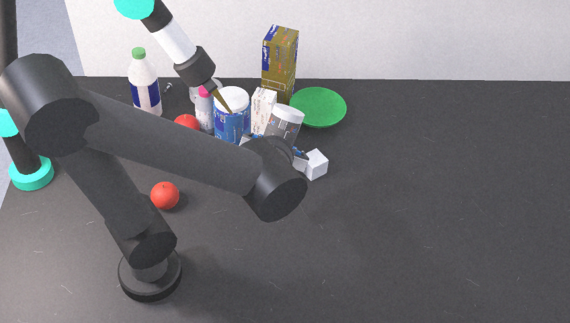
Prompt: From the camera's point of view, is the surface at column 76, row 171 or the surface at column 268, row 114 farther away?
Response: the surface at column 268, row 114

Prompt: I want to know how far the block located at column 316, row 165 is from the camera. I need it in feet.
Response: 4.1 ft

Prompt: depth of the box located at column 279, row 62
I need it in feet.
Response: 4.3 ft

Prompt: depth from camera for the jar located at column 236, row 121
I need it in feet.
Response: 4.1 ft

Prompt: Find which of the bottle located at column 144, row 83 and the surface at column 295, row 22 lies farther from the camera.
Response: the surface at column 295, row 22

